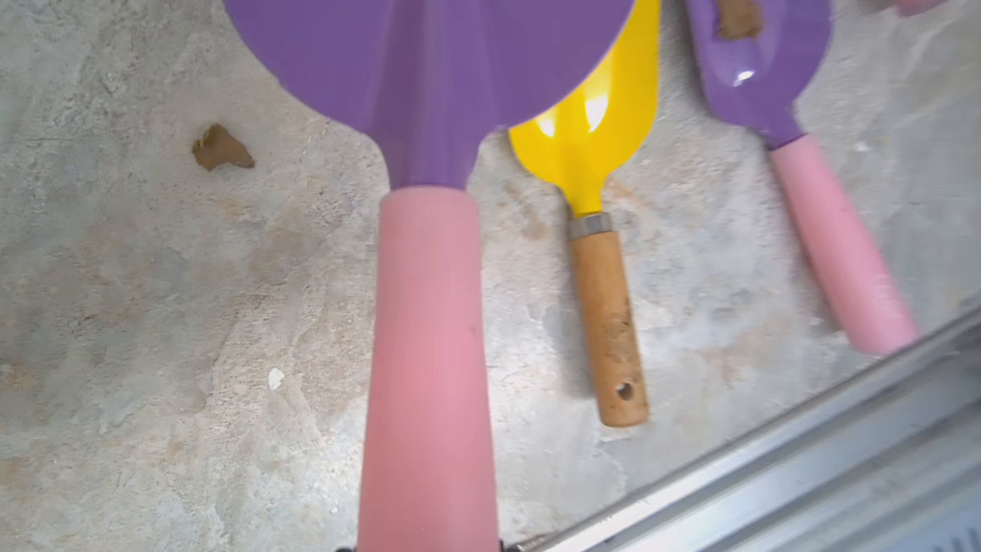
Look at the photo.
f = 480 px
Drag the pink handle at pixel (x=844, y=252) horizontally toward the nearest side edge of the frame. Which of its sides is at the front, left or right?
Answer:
Right
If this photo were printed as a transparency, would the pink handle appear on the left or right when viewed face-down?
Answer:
Left
